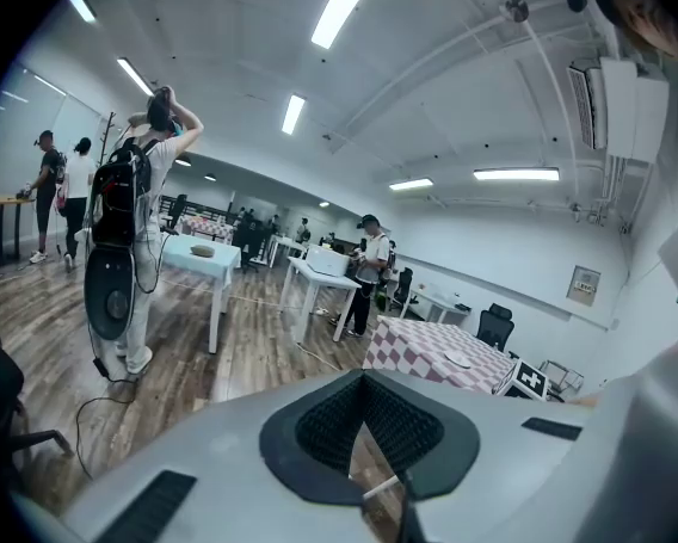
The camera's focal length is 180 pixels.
Query: How far into the scene is the spot at (448, 184), counting from the camera?
Result: That's 3.38 m.
Query: How far into the scene is the spot at (240, 185), counting from the camera?
Result: That's 4.49 m.
Query: How far into the scene is the spot at (294, 203), counting from the camera?
Result: That's 5.09 m.
Query: How far into the scene is the spot at (523, 321), counting from the camera?
Result: That's 2.08 m.
